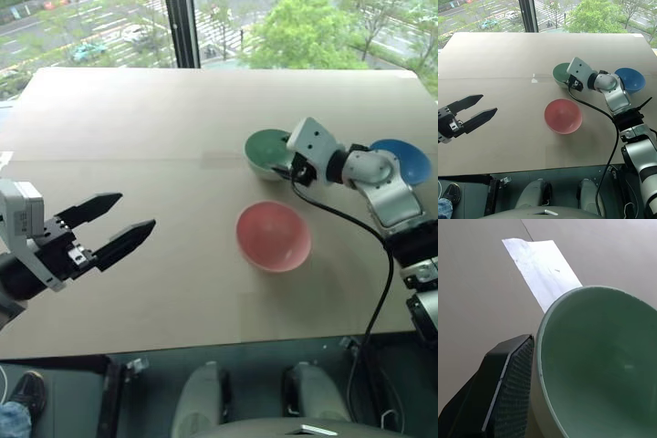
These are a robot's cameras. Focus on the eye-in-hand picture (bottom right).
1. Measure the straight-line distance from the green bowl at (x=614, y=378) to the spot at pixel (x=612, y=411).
2.3cm
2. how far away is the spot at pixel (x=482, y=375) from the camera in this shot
7.3cm
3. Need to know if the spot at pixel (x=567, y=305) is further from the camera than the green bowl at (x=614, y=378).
no
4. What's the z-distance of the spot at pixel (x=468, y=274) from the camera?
22.4cm
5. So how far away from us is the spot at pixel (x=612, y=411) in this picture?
20.3cm
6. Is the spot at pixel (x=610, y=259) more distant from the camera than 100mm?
yes
